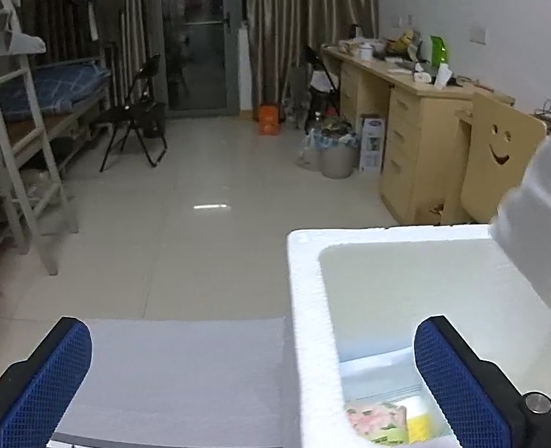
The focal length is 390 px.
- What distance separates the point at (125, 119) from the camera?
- Somewhere near 271.3 centimeters.
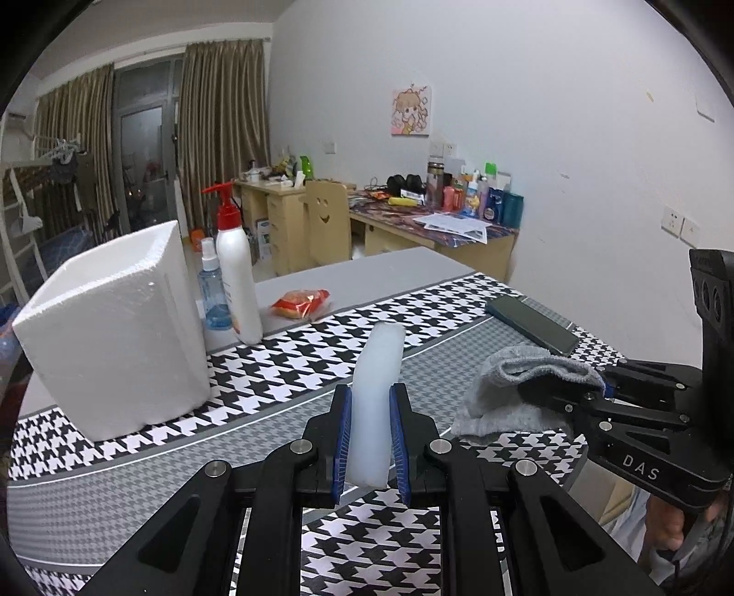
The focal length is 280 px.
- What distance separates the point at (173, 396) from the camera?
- Somewhere near 21.5 centimeters.
